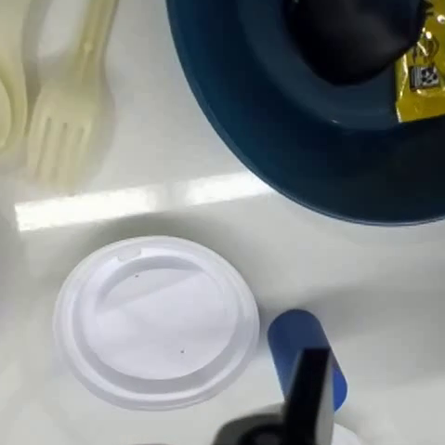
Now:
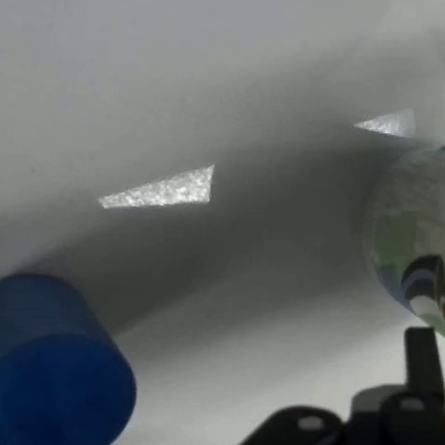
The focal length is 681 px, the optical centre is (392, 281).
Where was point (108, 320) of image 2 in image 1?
[330, 336]
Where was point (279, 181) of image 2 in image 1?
[436, 276]
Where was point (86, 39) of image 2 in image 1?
hidden
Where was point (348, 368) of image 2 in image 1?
out of view
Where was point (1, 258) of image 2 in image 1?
[291, 299]
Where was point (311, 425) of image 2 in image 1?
on the gripper
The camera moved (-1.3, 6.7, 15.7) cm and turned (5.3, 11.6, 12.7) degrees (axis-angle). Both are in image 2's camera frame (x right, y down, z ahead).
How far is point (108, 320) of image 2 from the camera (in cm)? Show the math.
Same point in image 1: (330, 336)
Lens distortion: small
With the camera's turn undone = (330, 336) rotated by (-5.3, -11.6, -12.7) degrees = (208, 432)
Shift in y = 432 - 320 = 112 px
Pixels from centre = 432 - 281 = 151 px
Depth = (focal length * move down - pixels from centre * move ahead) / shift = (681 * 6.7 - 151 * 15.7) / 112 = (4562.7 - 2370.7) / 112 = 2192 / 112 = 19.6 cm
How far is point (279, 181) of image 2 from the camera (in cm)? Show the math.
Same point in image 1: (436, 276)
Lens distortion: small
With the camera's turn undone = (436, 276) rotated by (-5.3, -11.6, -12.7) degrees = (303, 345)
Shift in y = 345 - 181 = 164 px
Pixels from centre = 345 - 281 = 64 px
Depth = (focal length * move down - pixels from centre * move ahead) / shift = (681 * 6.7 - 64 * 15.7) / 164 = (4562.7 - 1004.8) / 164 = 3557.9 / 164 = 21.7 cm
